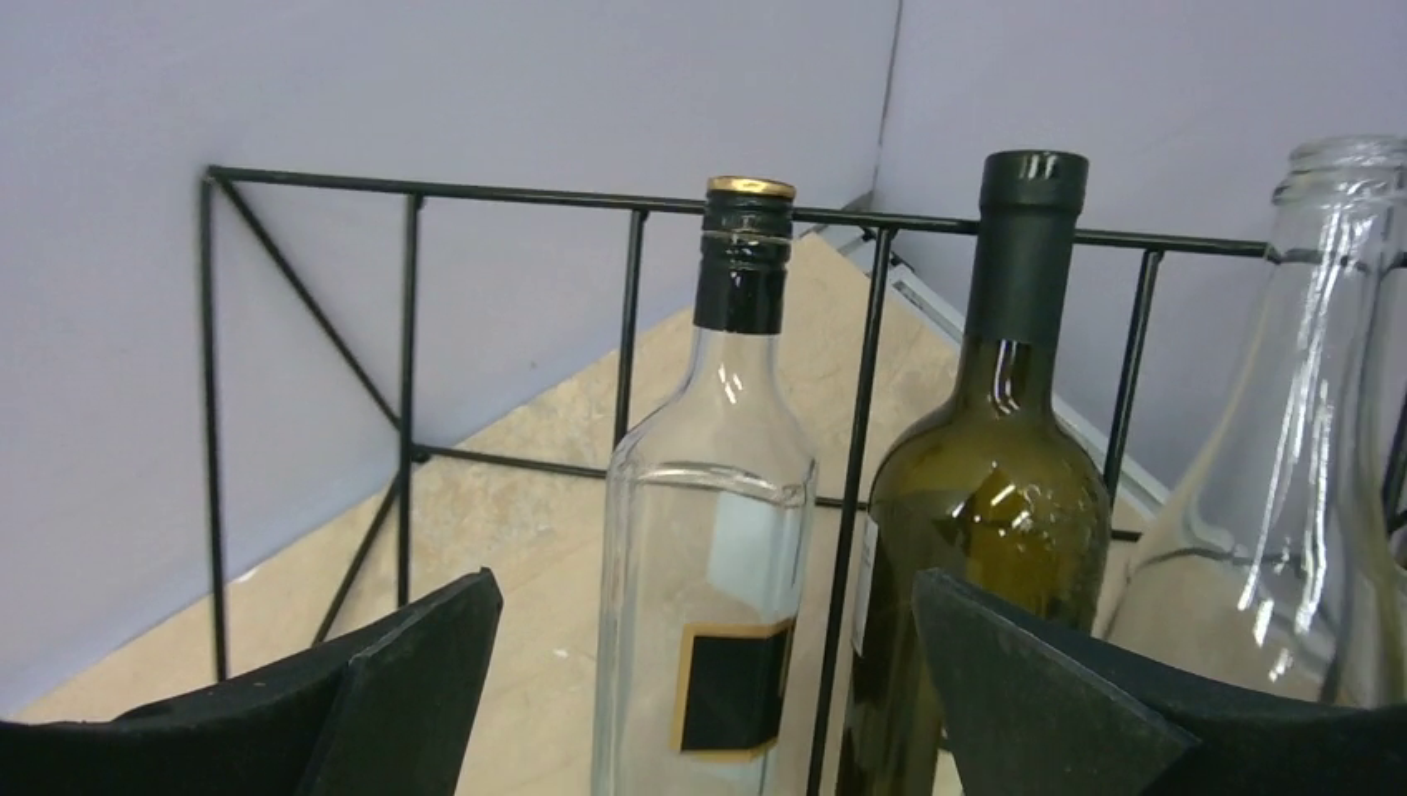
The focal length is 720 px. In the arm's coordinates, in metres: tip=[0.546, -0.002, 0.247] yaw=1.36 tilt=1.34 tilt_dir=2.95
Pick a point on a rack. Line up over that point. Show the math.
Rack: at (881, 224)
Going straight down, the gripper lands at: (733, 695)
Offset right in the picture ≈ 0.056 m
Offset up in the picture ≈ 0.132 m
Picture right, in the arm's axes = (cos(yaw), sin(yaw)) = (cos(1.36), sin(1.36)) = (0.209, 0.978)
Picture up, in the arm's axes = (-sin(yaw), cos(yaw)) = (-0.978, 0.209)
Move = offset right × picture right + offset up × picture up = 0.056 × (0.209, 0.978) + 0.132 × (-0.978, 0.209) = (-0.117, 0.082) m
Target = tip + move = (0.546, -0.002) + (-0.117, 0.082) = (0.429, 0.080) m
Length of the move = √((-0.117)² + 0.082²) = 0.143 m
Lined up before moving (within 0.02 m)? 0.143 ≥ 0.02, so no
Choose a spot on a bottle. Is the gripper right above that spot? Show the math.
Bottle: at (989, 498)
Going straight down, the gripper lands at: (733, 695)
Offset right in the picture ≈ 0.079 m
Offset up in the picture ≈ 0.046 m
Picture right, in the arm's axes = (cos(yaw), sin(yaw)) = (cos(1.36), sin(1.36)) = (0.209, 0.978)
Picture up, in the arm's axes = (-sin(yaw), cos(yaw)) = (-0.978, 0.209)
Move = offset right × picture right + offset up × picture up = 0.079 × (0.209, 0.978) + 0.046 × (-0.978, 0.209) = (-0.028, 0.087) m
Target = tip + move = (0.546, -0.002) + (-0.028, 0.087) = (0.518, 0.085) m
Length of the move = √((-0.028)² + 0.087²) = 0.091 m
Lined up (within 0.02 m)? 0.091 ≥ 0.02, so no
